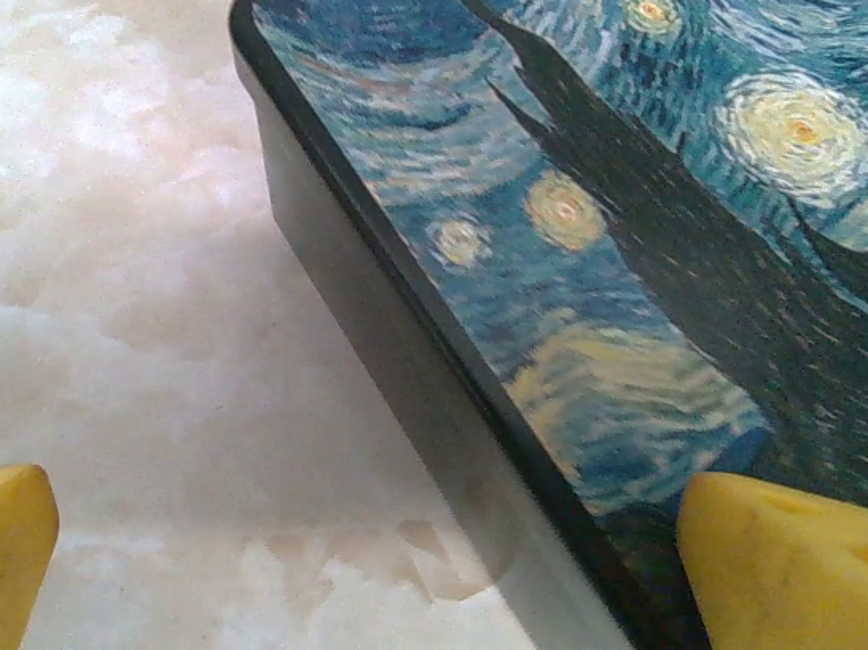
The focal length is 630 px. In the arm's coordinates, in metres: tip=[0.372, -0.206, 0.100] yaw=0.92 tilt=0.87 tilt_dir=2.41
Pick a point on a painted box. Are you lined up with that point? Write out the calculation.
Painted box: at (580, 107)
Going straight down, the gripper lands at: (336, 521)
Gap right in the image ≈ 0.043 m
Gap up in the image ≈ 0.074 m
Image right, in the arm's axes = (cos(yaw), sin(yaw)) = (cos(0.92), sin(0.92)) = (0.606, 0.796)
Image up, in the arm's axes = (-sin(yaw), cos(yaw)) = (-0.796, 0.606)
Move = gap right * image right + gap up * image up = 0.043 * (0.606, 0.796) + 0.074 * (-0.796, 0.606) = (-0.033, 0.079) m
New position = tip + move = (0.372, -0.206) + (-0.033, 0.079) = (0.339, -0.127) m
Length of the move = sqrt((-0.033)^2 + 0.079^2) = 0.086 m
Lined up (within 0.02 m)? 0.086 >= 0.02, so no
